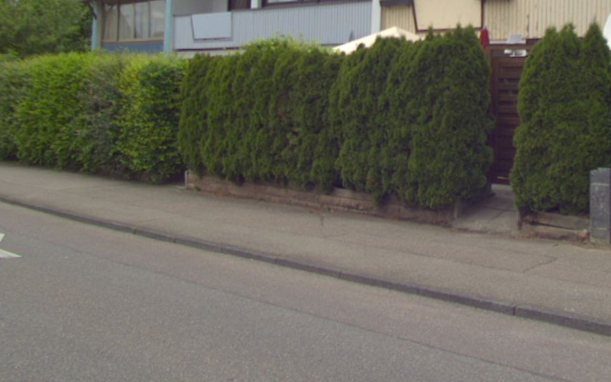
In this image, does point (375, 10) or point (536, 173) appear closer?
point (536, 173)

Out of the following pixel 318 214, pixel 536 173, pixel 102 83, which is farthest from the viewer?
pixel 102 83

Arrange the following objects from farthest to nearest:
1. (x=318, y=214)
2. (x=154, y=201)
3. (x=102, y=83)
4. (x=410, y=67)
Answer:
(x=102, y=83), (x=154, y=201), (x=318, y=214), (x=410, y=67)

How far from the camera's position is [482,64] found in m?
10.1

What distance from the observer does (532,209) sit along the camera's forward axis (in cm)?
949

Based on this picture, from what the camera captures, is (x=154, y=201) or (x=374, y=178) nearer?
(x=374, y=178)

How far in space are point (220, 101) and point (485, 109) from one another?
526 centimetres

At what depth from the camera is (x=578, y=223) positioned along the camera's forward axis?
909 centimetres

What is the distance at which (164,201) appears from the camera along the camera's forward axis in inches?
541

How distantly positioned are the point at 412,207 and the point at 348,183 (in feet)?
4.28

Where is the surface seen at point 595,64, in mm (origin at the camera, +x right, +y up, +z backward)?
(3503, 1461, -8993)

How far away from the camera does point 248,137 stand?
13.4m

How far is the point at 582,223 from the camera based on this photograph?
9028mm

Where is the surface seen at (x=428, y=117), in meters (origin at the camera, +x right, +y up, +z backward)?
(1.67, 0.96, -10.36)

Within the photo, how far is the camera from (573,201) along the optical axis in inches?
359

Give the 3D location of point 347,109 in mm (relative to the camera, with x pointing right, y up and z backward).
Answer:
(632, 1172, -11436)

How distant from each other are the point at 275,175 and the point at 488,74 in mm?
4172

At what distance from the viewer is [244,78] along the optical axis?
13.3 meters

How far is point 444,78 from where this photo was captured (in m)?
10.1

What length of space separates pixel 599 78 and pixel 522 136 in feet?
6.05

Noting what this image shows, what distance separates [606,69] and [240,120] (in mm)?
6494

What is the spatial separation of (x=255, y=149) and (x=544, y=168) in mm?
5417

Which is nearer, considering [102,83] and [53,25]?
[102,83]
